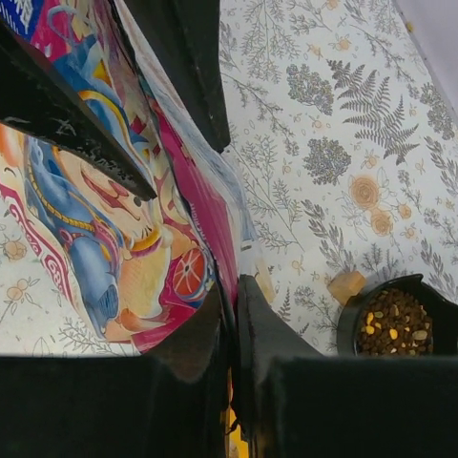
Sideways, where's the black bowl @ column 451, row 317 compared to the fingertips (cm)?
Right by 22.2 cm.

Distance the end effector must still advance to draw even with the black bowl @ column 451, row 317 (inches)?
4.9 in.

